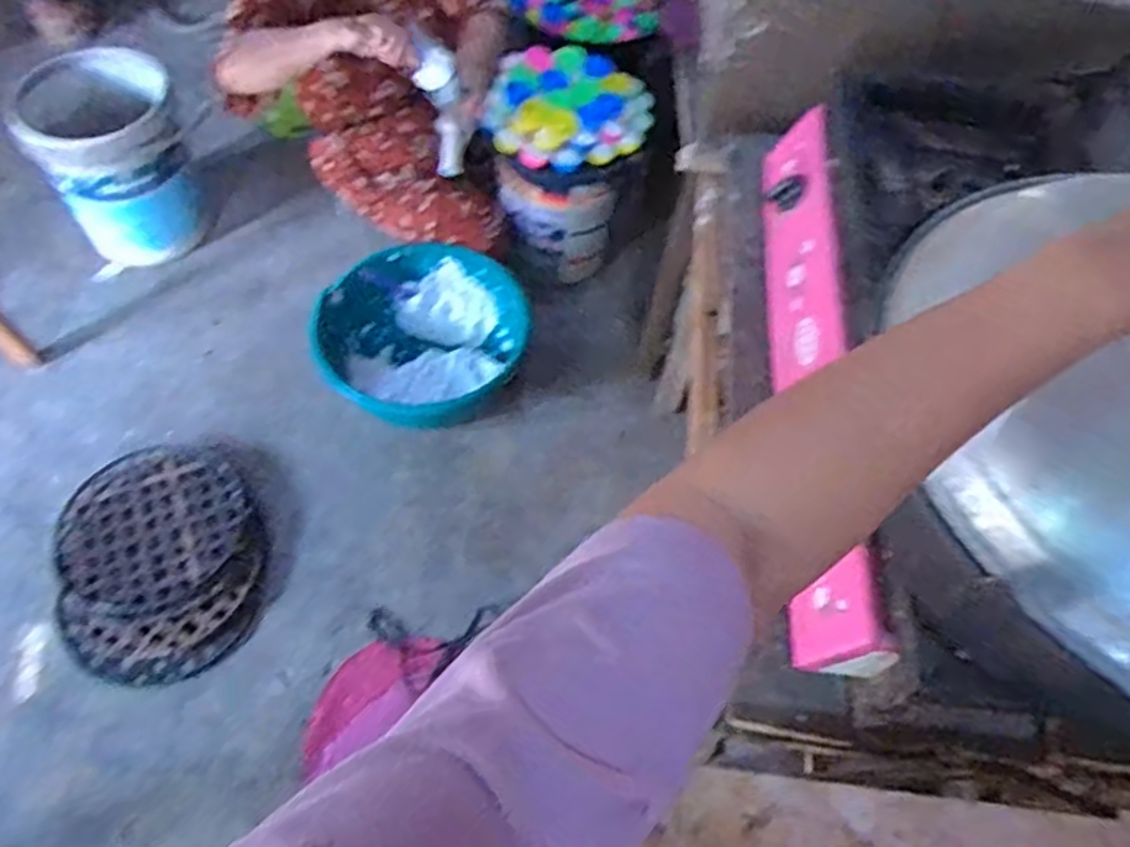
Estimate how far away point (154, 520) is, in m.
1.48
